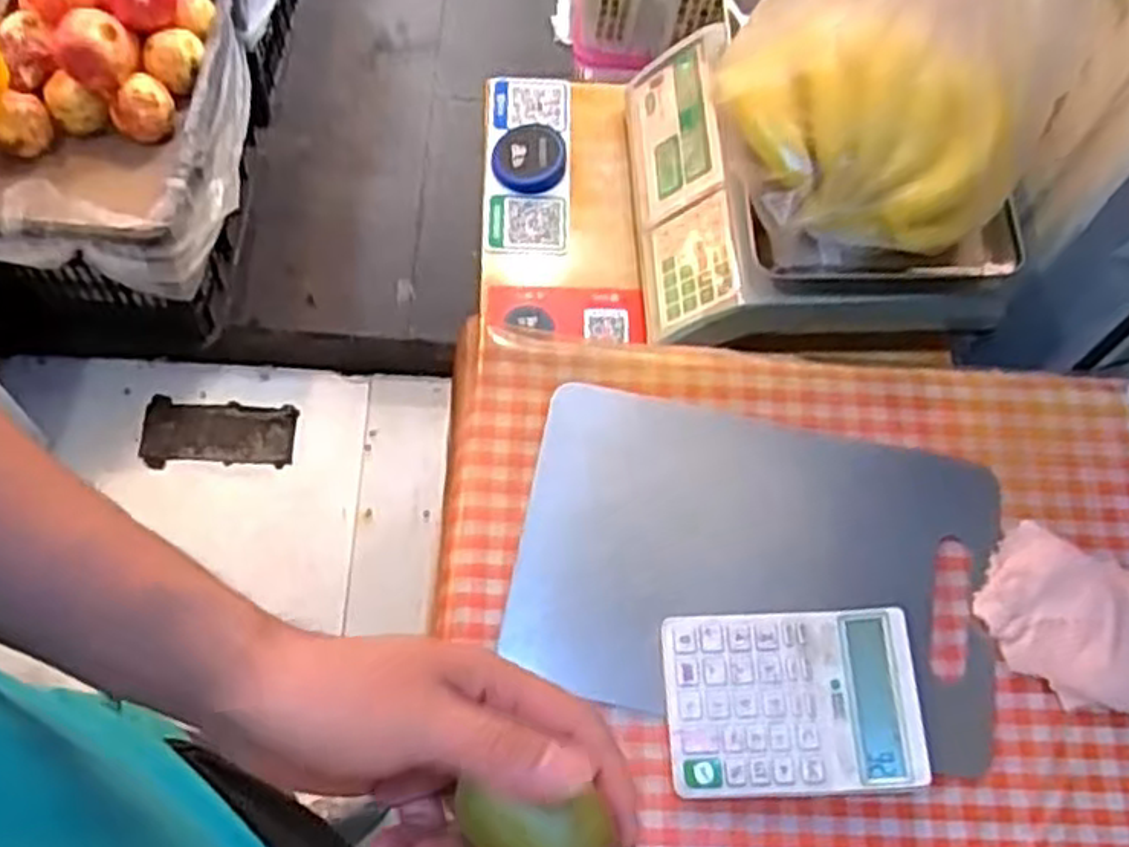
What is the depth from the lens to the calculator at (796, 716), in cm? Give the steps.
Edge pixels: (665, 704), (921, 704)
Physical size across the line of sight: about 17.1 cm
Size in pixels = 921 - 665 = 256 px
Focal length: about 950 px
Depth = focal length * physical size / size in pixels = 950 * 17.1 / 256 = 63.5 cm
